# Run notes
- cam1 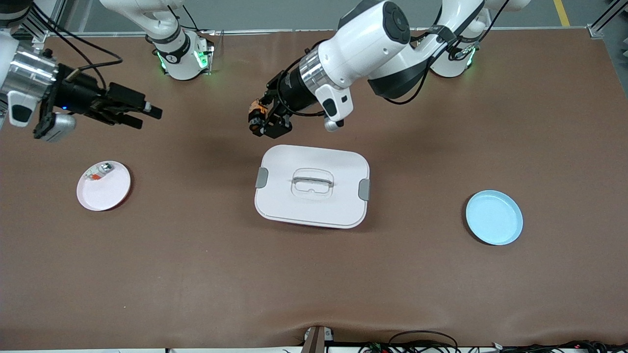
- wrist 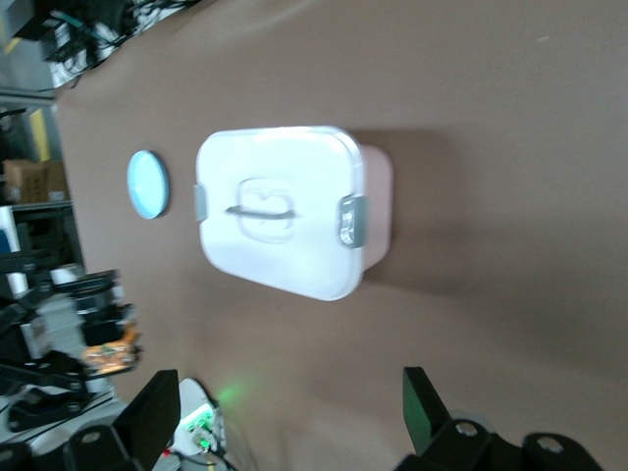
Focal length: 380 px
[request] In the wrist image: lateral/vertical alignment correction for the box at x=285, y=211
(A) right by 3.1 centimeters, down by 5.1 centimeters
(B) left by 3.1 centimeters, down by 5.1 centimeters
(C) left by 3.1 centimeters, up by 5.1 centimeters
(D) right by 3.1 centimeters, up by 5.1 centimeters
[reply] C
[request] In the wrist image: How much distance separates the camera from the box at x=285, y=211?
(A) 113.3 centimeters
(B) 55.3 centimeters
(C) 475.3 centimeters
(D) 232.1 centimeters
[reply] B
